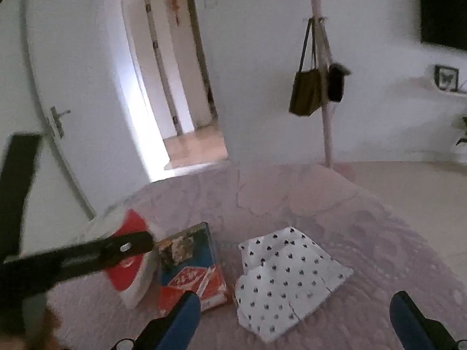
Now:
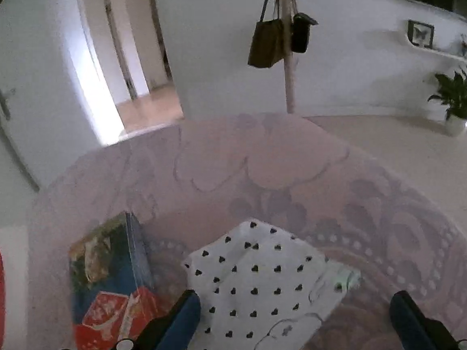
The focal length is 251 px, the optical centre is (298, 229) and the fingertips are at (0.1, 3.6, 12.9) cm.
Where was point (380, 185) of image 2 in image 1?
[375, 214]
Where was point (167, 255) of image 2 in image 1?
[231, 250]
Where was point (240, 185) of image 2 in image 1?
[283, 212]
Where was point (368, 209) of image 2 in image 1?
[364, 229]
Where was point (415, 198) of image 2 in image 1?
[399, 222]
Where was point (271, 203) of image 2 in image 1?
[302, 223]
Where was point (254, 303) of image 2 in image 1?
[286, 277]
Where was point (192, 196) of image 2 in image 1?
[249, 218]
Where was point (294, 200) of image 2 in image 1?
[317, 222]
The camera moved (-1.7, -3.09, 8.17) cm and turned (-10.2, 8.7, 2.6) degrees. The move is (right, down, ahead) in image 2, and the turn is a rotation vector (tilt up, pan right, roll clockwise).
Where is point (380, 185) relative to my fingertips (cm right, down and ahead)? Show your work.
Match in image 1: (375, 214)
Lens distortion: small
Without the rotation = (375, 214) rotated by (10.2, -8.7, -2.6) degrees = (335, 167)
Shift in x = 335 - 380 = -45 px
Pixels from centre = 335 - 298 = 37 px
Depth = (focal length * move right - pixels from centre * move ahead) / shift = (251 * (-1.7) - 37 * 8.17) / (-45) = (-426.7 - 302.29) / (-45) = -728.99 / (-45) = 16.2 cm
Right of the camera ~ 5.6 cm
Down from the camera ~ -3.0 cm
Offset = (right, down, depth) - fingertips = (5.6, -3.0, 16.2) - (0.1, 3.6, 12.9) = (5.5, -6.6, 3.3) cm
Between the fingers? no
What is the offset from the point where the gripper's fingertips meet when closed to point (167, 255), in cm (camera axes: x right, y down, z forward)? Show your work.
Match in image 1: (231, 250)
Lens distortion: significant, but it mostly cancels in the depth
Without the rotation = (231, 250) rotated by (10.2, -8.7, -2.6) degrees = (188, 209)
Shift in y = 209 - 255 = -46 px
Pixels from centre = 209 - 229 = -20 px
Depth = (focal length * move down - pixels from centre * move ahead) / shift = (251 * (-3.09) - (-20) * 8.17) / (-46) = (-775.59 - (-163.4)) / (-46) = -612.19 / (-46) = 13.3 cm
Right of the camera ~ -7.7 cm
Down from the camera ~ 1.6 cm
Offset = (right, down, depth) - fingertips = (-7.7, 1.6, 13.3) - (0.1, 3.6, 12.9) = (-7.8, -2.0, 0.4) cm
Between the fingers? no
